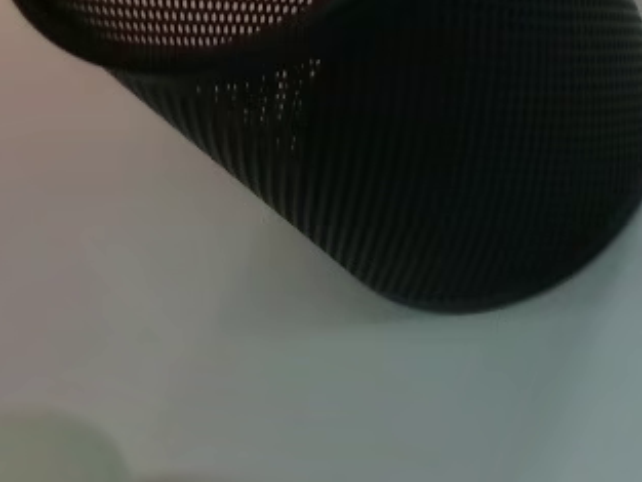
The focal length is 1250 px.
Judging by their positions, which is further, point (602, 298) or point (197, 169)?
point (197, 169)

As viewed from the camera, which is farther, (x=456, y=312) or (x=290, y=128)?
(x=456, y=312)

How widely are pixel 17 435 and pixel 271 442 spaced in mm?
59

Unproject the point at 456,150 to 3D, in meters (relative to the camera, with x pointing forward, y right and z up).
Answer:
(0.199, 0.022, 0.014)

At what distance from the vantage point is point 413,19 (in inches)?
6.68

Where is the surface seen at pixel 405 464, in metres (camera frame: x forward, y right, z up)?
(0.247, 0.017, -0.045)

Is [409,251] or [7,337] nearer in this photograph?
[409,251]

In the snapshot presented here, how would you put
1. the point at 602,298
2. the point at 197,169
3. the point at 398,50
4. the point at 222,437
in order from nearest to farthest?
the point at 398,50 < the point at 602,298 < the point at 222,437 < the point at 197,169

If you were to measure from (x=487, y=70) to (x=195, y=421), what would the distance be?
11.9 cm

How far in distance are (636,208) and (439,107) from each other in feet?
0.237

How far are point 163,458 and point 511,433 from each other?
0.263 ft

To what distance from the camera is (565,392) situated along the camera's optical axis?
0.237 m

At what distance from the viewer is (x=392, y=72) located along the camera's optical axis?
0.582ft

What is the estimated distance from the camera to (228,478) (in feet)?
0.867

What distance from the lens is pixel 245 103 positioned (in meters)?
0.179

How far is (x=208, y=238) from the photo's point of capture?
0.291 m

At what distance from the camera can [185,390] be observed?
0.278 meters

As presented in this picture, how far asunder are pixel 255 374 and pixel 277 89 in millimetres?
109

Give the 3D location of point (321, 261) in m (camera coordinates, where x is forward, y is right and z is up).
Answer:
(0.274, 0.000, -0.004)

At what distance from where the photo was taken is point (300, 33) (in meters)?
0.163

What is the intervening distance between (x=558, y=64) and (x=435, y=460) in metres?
0.086

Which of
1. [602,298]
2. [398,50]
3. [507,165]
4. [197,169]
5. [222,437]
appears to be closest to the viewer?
[398,50]

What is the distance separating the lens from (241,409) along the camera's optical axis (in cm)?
27.0
